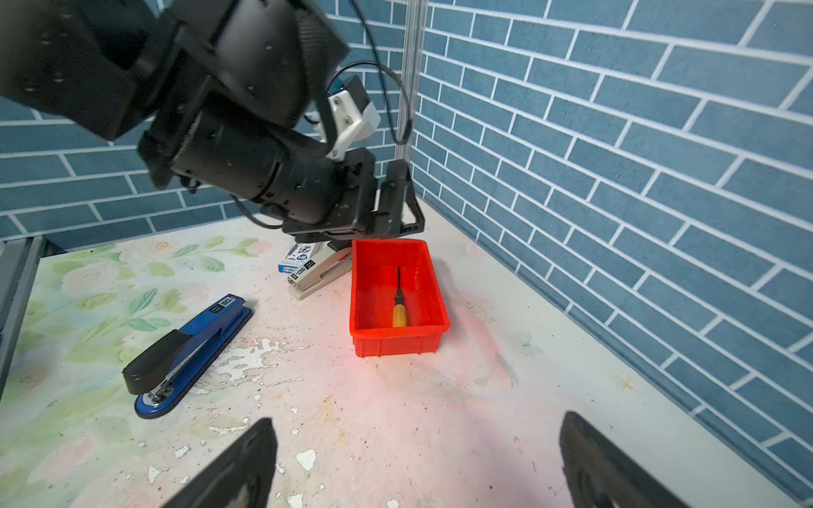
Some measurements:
(1) tool tip to the bin located at (396,344), distance please
Solution: 0.307 m
(2) Do we move right or left to line up with the screwdriver located at (399,310)?
Solution: Left
(3) In this wrist-cam shot, is the blue stapler located at (189,347) on the left or the right side of the fingers?
Solution: Left
(4) how far do the fingers have to go forward to get to the grey stapler located at (318,274)
Solution: 0.360 m
(5) How should I move, left or right, to get my gripper in line with the grey stapler located at (318,274)?
Solution: Left
(6) By how much should the gripper move forward to bring its tips level with the screwdriver located at (399,310)?
Solution: 0.309 m
(7) How far to go forward till I'm level with the blue stapler located at (189,347)?
Solution: 0.200 m
